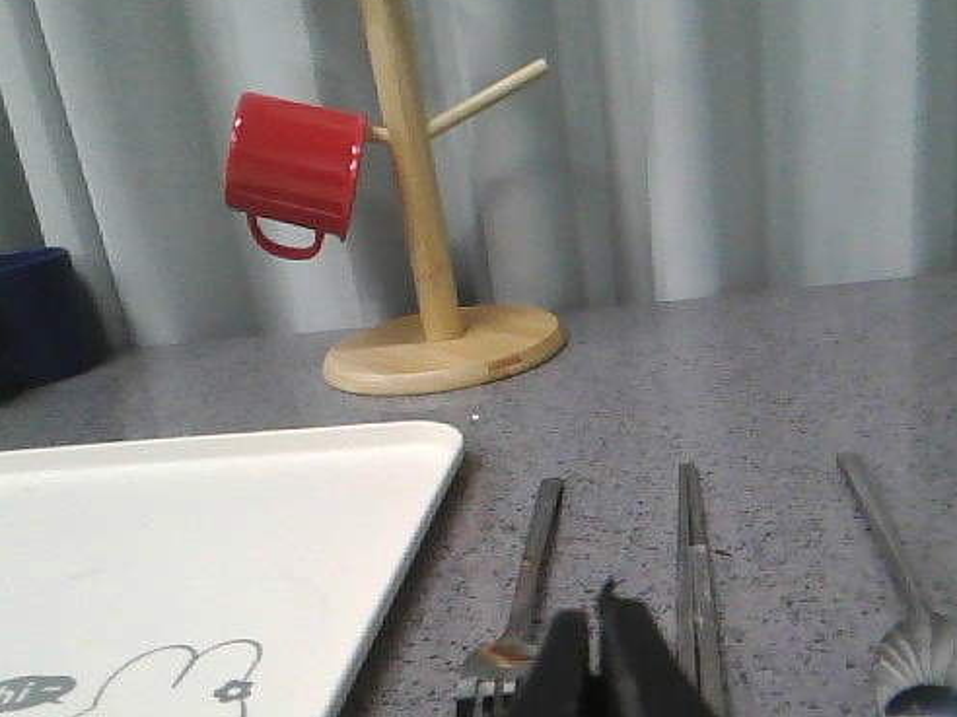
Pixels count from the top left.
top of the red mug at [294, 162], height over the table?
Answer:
~6.1 inches
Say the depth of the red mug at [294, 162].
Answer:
~19.9 inches
